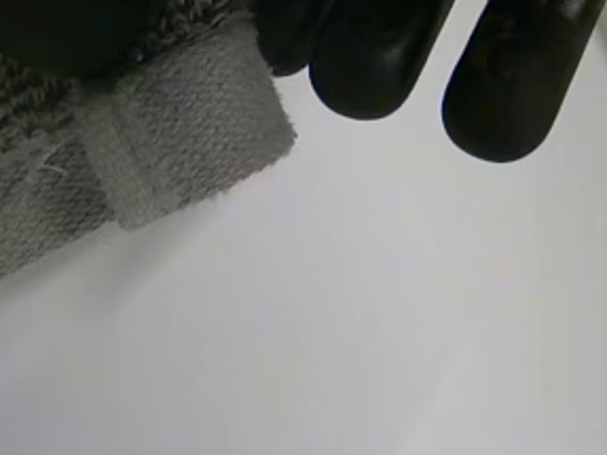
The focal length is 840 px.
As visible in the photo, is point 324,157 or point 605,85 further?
point 605,85

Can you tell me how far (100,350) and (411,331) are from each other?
142 millimetres

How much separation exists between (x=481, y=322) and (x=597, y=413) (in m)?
0.119

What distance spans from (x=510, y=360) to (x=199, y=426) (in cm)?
18.6

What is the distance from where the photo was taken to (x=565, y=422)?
41.4cm

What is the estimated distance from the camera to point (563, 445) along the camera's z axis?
411 mm

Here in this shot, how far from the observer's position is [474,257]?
14.75 inches

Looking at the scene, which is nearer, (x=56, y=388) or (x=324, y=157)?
(x=56, y=388)

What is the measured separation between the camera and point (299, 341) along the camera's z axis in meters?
0.277

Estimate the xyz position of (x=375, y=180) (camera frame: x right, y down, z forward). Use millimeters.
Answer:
(28, -19, 327)

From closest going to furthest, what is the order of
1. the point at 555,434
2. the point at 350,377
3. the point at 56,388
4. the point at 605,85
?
the point at 56,388 < the point at 350,377 < the point at 555,434 < the point at 605,85

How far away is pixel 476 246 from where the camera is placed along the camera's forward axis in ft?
1.240

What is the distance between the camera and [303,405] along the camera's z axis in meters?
0.273

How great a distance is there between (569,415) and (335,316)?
182mm

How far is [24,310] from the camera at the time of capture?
20.6cm

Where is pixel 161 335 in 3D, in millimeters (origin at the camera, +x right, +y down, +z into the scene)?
(-40, 30, 235)

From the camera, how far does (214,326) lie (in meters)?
0.250

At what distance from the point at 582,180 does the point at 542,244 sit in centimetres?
8.0

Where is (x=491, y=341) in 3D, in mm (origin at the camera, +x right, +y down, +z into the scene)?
(80, 48, 372)

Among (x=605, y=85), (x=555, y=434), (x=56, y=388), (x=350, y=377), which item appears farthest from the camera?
(x=605, y=85)

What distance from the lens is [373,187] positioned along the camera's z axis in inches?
12.83

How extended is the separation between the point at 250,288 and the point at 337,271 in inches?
1.75
